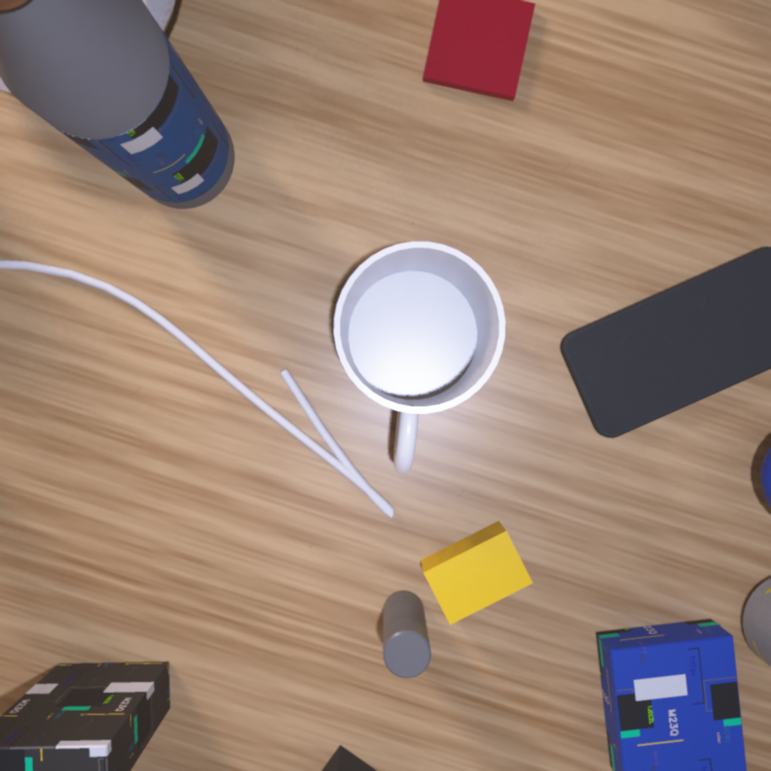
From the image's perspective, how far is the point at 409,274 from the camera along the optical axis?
384 mm

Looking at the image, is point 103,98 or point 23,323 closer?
point 103,98

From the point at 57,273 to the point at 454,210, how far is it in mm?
249

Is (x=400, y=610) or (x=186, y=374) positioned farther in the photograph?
(x=186, y=374)

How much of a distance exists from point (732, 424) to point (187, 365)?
34.5 cm

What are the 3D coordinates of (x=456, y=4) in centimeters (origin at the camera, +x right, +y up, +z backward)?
(4.3, 23.2, -37.7)

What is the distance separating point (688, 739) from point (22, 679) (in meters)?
0.413

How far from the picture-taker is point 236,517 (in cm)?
39.2

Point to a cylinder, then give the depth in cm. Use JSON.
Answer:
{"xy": [405, 635], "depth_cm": 33.1}

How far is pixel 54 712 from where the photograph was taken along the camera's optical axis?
337mm

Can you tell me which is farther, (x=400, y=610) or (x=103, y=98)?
(x=400, y=610)

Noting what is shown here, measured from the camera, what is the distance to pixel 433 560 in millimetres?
380

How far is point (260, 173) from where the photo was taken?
15.20 inches

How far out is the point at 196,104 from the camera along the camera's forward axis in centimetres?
30.7

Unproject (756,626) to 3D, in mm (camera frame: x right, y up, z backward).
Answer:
(224, -145, -373)

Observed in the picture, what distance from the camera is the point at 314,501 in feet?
1.284

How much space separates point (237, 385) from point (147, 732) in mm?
207

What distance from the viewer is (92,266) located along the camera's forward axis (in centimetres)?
38.7
